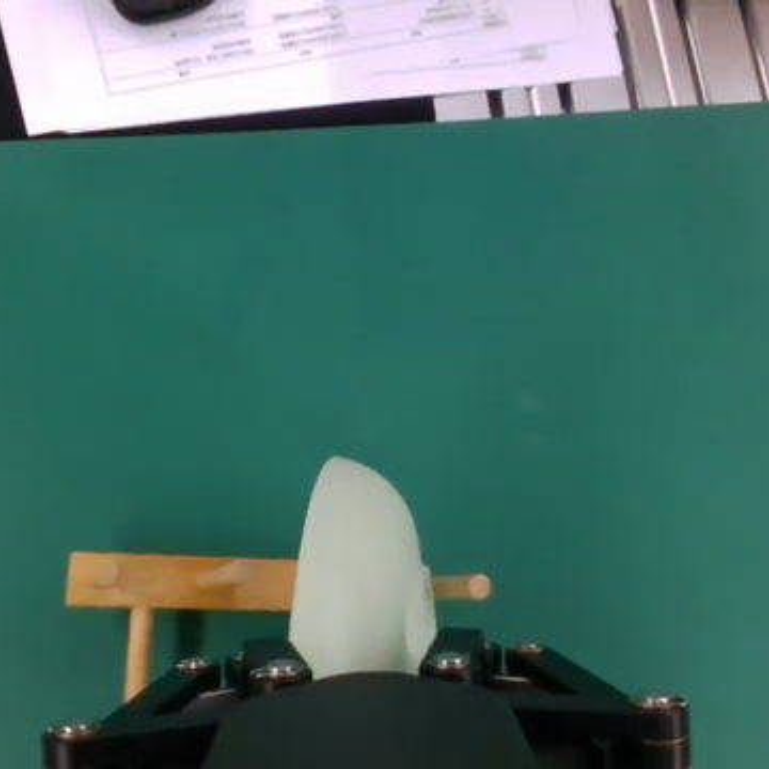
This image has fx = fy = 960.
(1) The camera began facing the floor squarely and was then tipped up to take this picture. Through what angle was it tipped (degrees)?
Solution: 16°
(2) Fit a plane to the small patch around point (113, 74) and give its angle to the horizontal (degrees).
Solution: 0°
